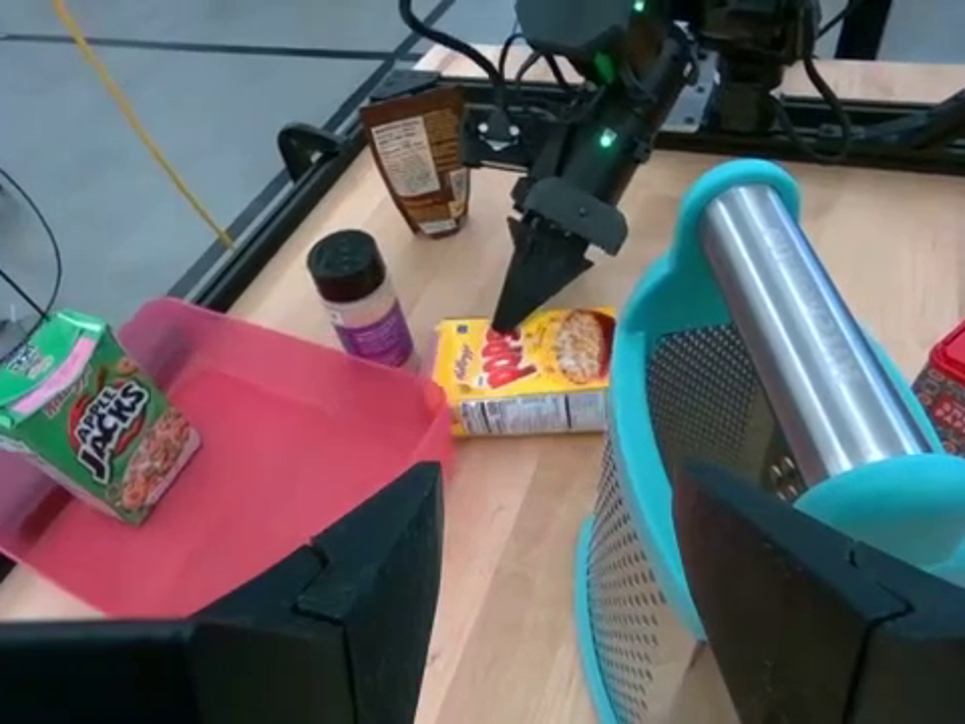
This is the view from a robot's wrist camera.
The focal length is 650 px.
When the pink tray at (316,421) is moved to the yellow cereal box at (521,381), does it go right or left in the photo?
=> right
In the frame, is the pink tray at (316,421) to the right or to the left of the green box at (71,409)?
=> right
fingertips short of the pink tray at (316,421) after moving the gripper 72 cm forward? Yes or no?
=> no
